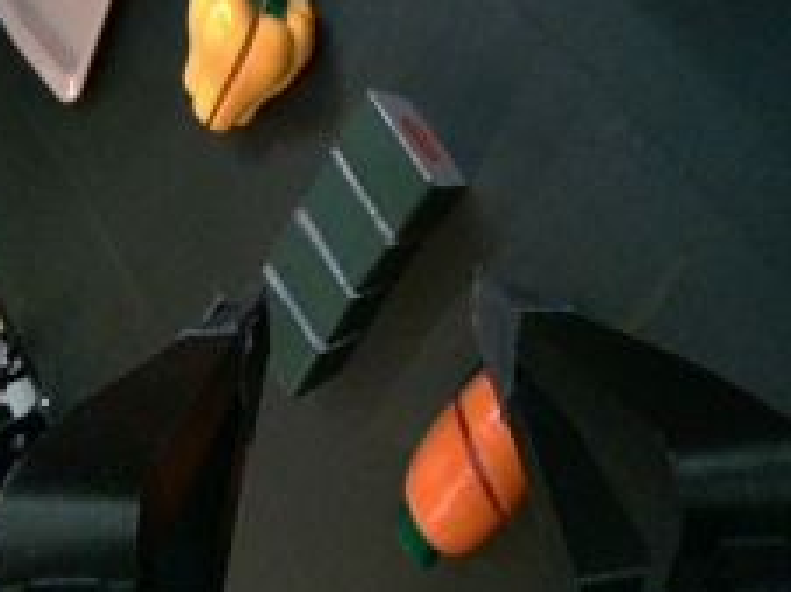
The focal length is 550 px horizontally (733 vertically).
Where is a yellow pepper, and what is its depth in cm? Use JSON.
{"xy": [250, 29], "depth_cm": 21.3}
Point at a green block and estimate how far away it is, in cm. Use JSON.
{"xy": [320, 288], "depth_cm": 20.8}
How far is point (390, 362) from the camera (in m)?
0.237
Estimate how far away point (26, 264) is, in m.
0.402
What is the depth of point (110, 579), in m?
0.070
